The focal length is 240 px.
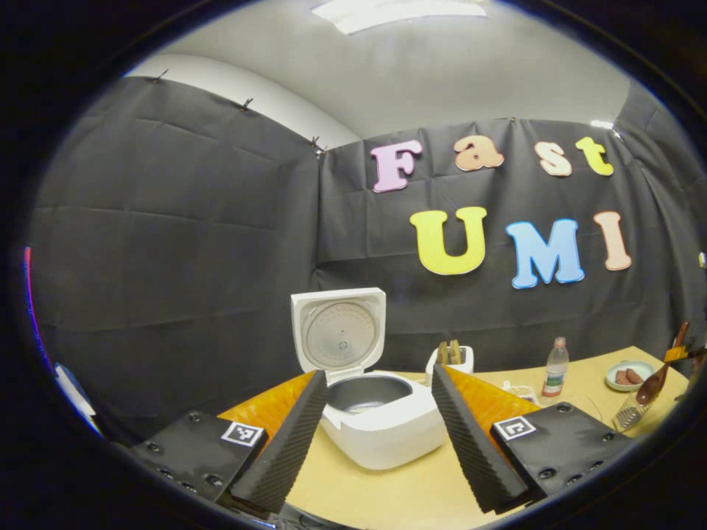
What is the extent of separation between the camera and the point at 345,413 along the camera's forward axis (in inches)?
16.22

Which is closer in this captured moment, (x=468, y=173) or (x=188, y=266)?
(x=188, y=266)

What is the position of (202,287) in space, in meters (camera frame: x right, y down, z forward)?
(-0.584, 0.094, 0.768)

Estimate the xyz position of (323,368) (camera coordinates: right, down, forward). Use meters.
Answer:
(-0.085, 0.314, 0.573)

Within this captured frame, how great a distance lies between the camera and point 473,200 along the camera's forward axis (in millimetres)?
947

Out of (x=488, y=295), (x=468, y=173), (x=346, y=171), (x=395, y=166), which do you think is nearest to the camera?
(x=488, y=295)

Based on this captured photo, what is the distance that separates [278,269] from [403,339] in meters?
0.704

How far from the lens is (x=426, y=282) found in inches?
39.55

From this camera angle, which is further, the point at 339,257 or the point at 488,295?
the point at 339,257

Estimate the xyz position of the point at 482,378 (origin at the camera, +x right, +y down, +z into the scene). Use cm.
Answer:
(46.8, 48.1, 68.2)

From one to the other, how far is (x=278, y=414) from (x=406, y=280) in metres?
1.002

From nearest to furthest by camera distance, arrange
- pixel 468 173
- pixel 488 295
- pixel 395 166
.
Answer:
pixel 488 295 < pixel 468 173 < pixel 395 166

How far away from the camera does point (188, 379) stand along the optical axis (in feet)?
2.063

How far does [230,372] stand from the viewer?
79.4 cm

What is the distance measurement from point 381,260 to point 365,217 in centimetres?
28.2

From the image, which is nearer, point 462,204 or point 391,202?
point 462,204

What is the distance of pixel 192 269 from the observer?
2.432 feet

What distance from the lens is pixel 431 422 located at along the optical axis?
1.043 feet

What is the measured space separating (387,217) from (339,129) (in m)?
2.571

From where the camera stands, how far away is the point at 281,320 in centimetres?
106.7

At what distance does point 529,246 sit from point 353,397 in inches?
36.72

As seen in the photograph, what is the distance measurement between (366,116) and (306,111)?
2.781 feet

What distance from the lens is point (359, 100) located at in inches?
91.69
